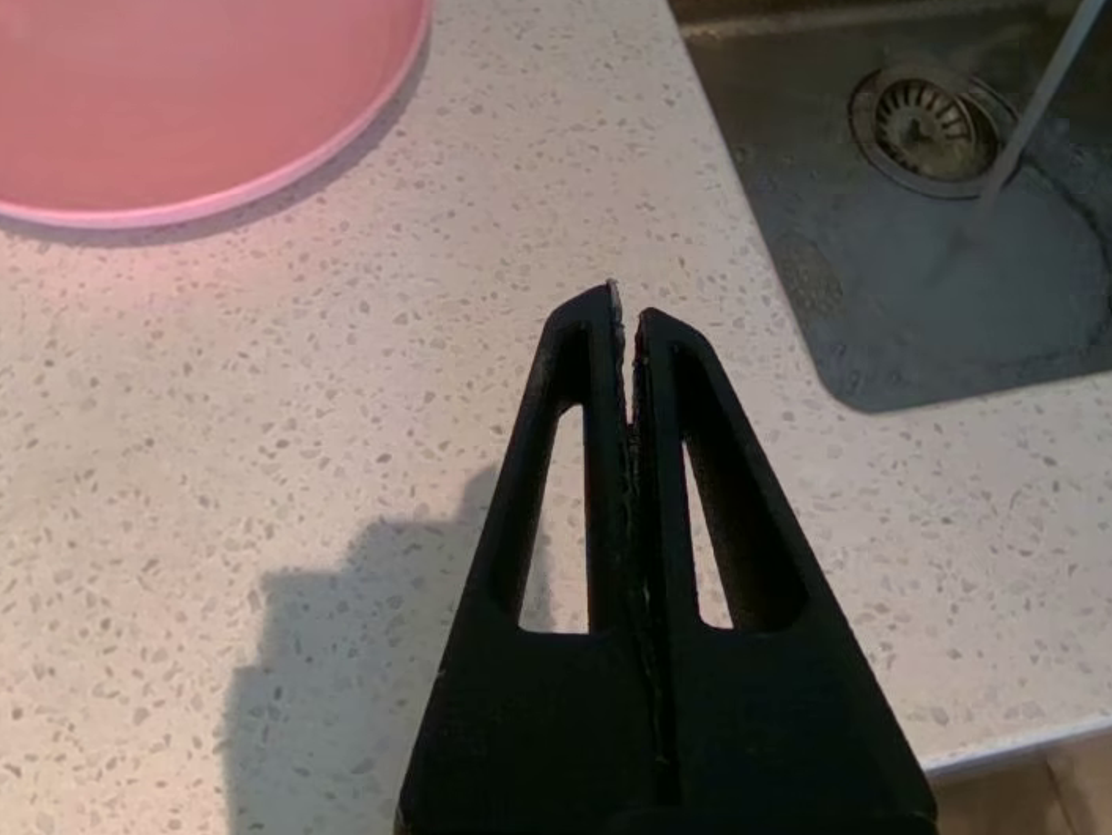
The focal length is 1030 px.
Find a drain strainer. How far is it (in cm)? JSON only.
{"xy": [931, 118], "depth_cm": 68.5}
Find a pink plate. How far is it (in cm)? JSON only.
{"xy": [133, 5], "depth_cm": 37.7}
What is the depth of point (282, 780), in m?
0.254
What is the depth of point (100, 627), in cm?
26.9
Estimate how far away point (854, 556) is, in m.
0.289
